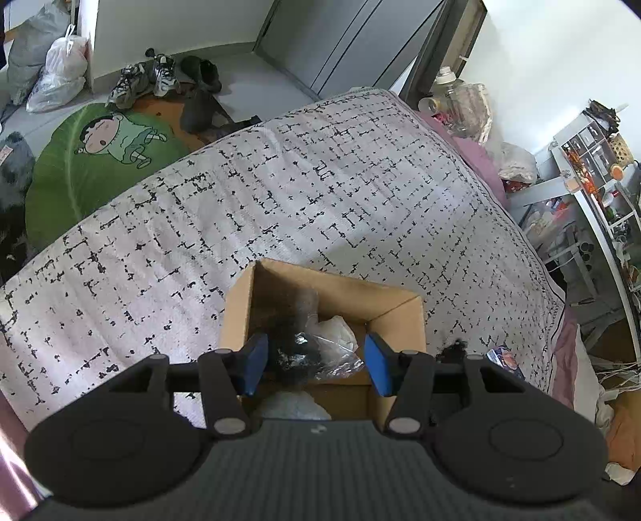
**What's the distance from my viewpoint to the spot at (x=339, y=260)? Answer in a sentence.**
Its depth is about 36.5 centimetres.

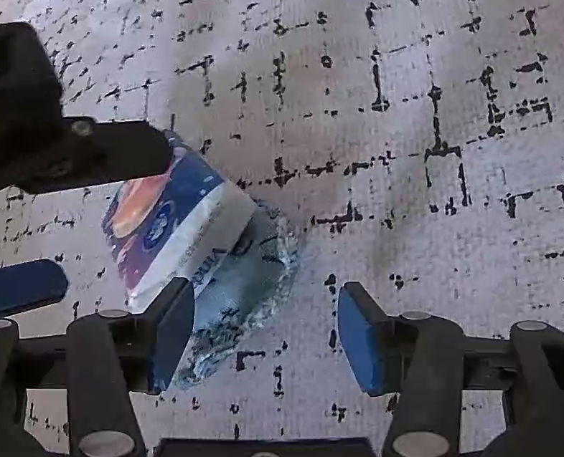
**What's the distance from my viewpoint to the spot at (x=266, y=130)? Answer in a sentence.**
Its depth is about 21.1 centimetres.

